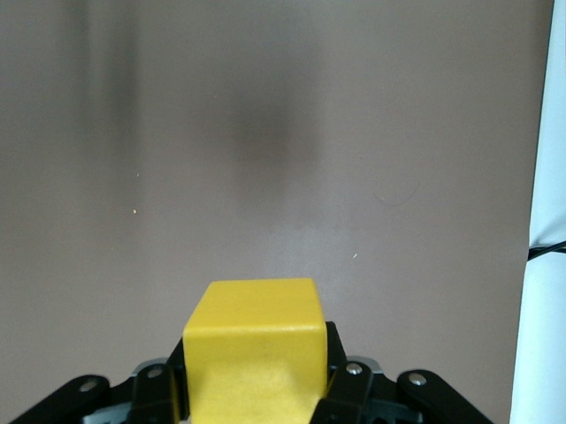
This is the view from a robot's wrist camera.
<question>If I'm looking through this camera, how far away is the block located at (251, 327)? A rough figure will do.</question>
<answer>About 130 mm from the camera.</answer>
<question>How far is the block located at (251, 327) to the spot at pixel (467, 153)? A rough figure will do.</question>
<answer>Roughly 372 mm in a straight line.</answer>
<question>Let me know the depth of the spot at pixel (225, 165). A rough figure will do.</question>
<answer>The spot at pixel (225, 165) sits about 404 mm away.</answer>
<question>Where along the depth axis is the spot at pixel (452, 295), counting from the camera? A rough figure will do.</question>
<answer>Maybe 422 mm.</answer>
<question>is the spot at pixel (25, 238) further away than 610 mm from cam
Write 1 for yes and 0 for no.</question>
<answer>0</answer>
